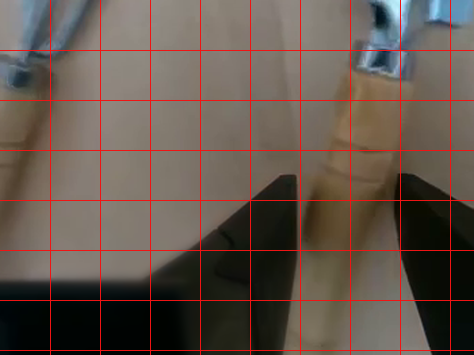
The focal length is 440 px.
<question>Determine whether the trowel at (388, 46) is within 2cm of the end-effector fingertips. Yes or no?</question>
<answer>No.</answer>
